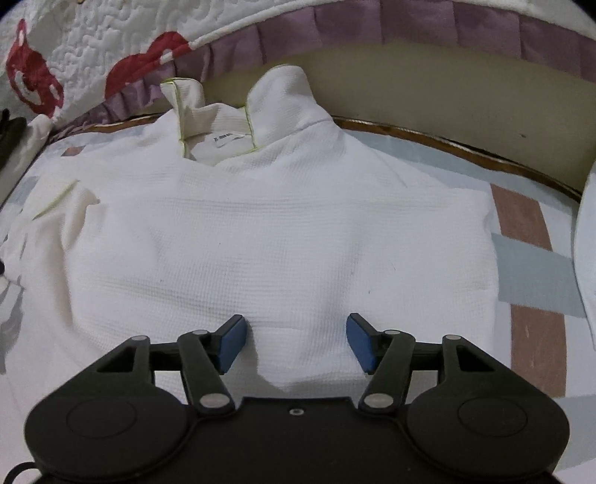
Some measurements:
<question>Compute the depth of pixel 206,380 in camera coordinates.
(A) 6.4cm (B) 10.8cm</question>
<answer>(A)</answer>
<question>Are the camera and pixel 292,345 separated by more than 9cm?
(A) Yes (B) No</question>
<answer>(A)</answer>
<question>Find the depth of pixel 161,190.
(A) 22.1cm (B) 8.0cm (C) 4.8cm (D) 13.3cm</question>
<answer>(A)</answer>
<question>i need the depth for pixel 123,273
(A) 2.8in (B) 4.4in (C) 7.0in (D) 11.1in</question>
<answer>(C)</answer>
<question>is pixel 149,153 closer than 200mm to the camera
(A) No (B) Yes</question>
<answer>(A)</answer>
